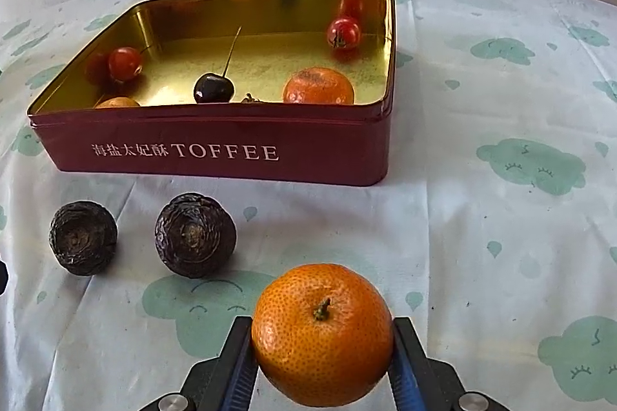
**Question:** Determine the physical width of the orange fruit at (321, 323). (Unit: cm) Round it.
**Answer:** 4 cm

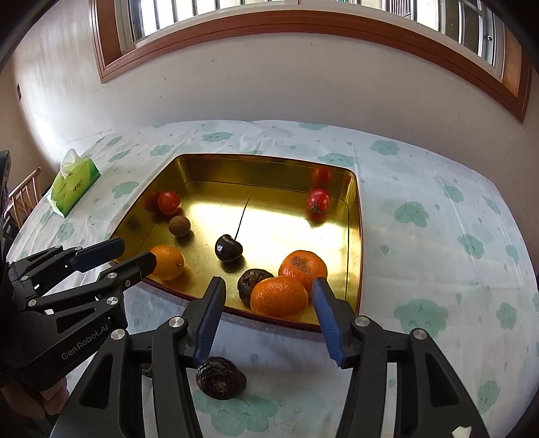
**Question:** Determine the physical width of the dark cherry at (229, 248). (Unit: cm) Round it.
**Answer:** 3 cm

